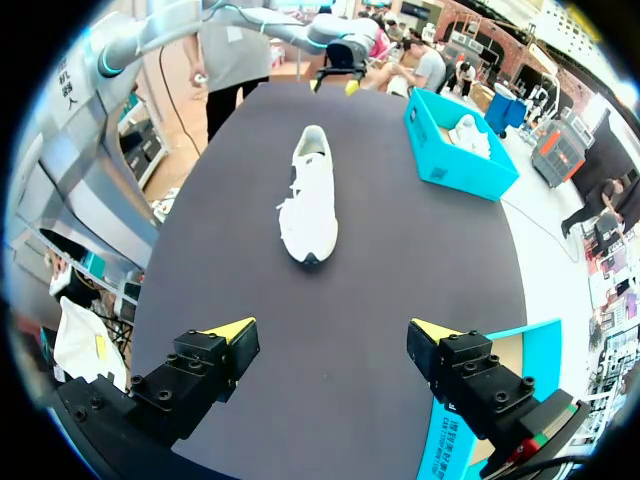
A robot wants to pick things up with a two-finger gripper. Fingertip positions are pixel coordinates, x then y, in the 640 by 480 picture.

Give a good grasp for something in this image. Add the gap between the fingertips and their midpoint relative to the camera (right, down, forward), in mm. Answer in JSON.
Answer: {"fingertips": [[288, 189], [336, 187]], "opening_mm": 90, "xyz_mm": [-41, -108, 385]}

